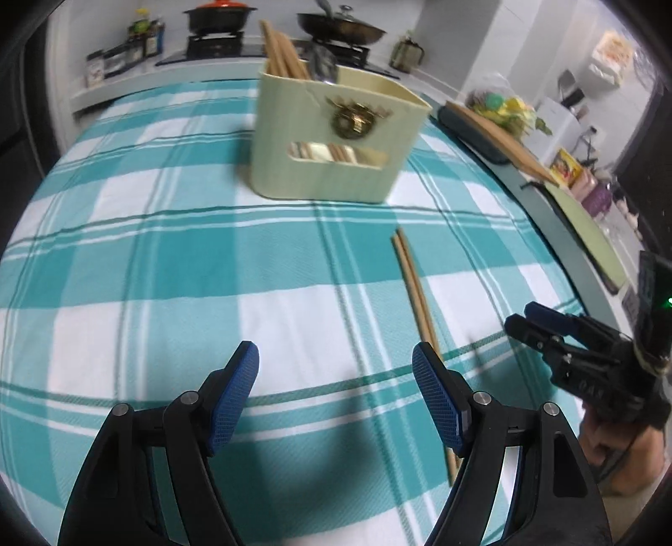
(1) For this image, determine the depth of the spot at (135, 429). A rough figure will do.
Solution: 6 centimeters
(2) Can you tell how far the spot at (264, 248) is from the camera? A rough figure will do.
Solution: 21 centimeters
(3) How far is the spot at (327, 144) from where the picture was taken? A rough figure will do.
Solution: 21 centimeters
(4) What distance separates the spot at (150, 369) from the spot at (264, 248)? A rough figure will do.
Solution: 13 centimeters
